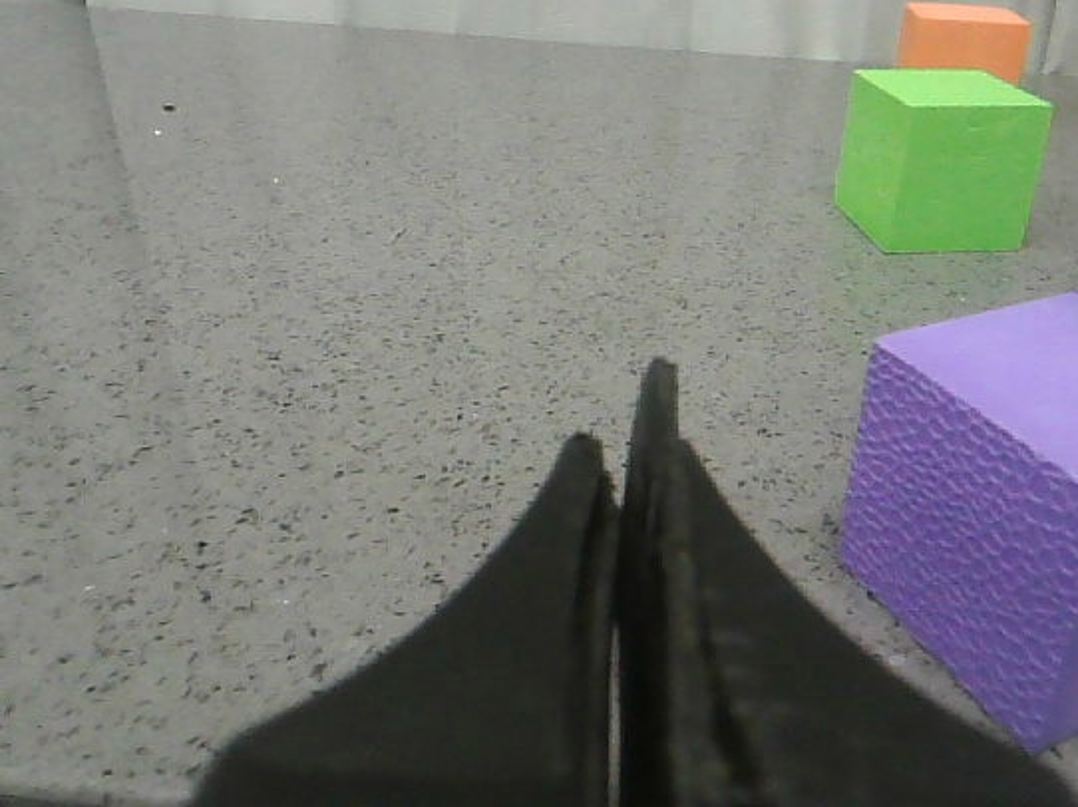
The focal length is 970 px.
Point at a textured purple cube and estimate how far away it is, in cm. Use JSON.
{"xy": [1059, 513], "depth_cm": 16.6}
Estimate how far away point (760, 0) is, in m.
0.721
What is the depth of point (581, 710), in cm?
7.0
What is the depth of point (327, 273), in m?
0.354
